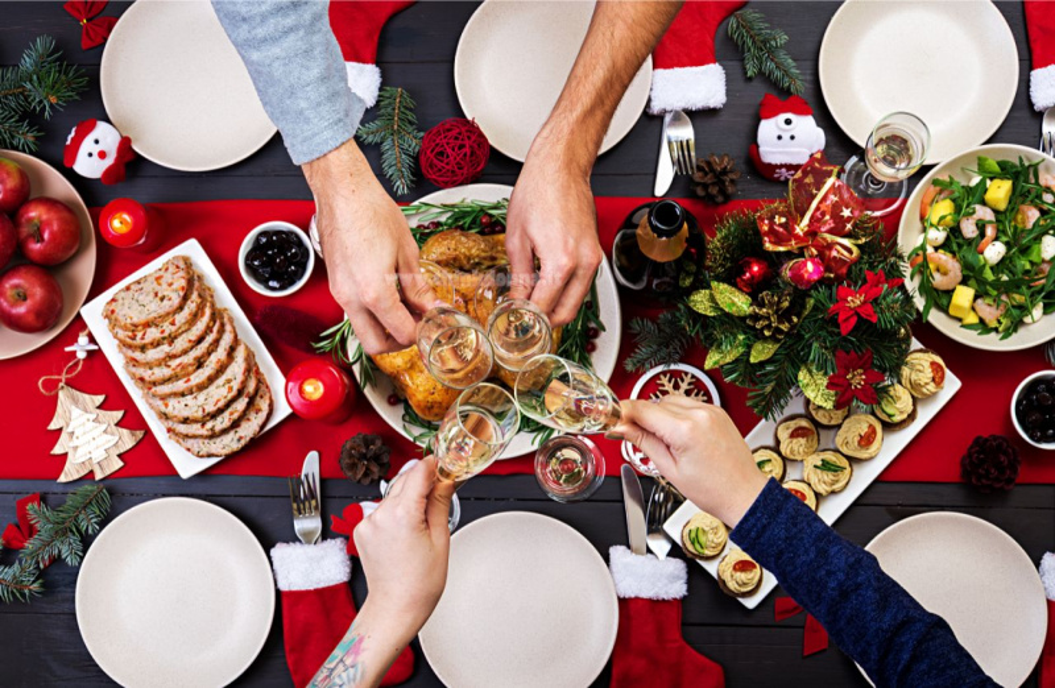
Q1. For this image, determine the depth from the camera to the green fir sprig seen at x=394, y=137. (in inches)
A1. Around 52.4 inches.

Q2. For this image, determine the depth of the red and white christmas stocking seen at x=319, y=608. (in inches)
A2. Around 50.6 inches.

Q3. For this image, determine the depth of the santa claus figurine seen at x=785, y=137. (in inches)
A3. Around 50.9 inches.

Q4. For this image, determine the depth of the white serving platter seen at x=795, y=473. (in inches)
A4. Around 50.5 inches.

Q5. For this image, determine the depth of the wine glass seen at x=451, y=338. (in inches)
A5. Around 41.5 inches.

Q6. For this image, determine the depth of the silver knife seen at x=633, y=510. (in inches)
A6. Around 50.7 inches.

